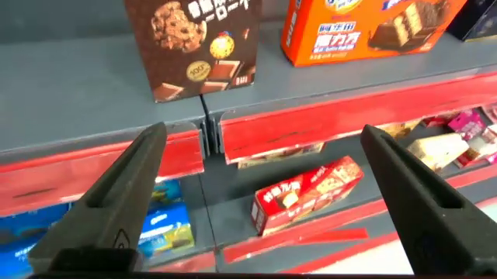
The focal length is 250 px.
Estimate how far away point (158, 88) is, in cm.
19.3
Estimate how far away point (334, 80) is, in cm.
22.6
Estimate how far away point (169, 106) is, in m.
0.206
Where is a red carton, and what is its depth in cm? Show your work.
Pixel: (306, 193)
Endpoints: (252, 218), (359, 165)
Apparent size = √((359 − 252)² + (218 − 165)²) = 119 px
Real size ≈ 20.0 cm
Depth = focal length × real size / apparent size = 250 × 20.0 / 119 = 42.0 cm
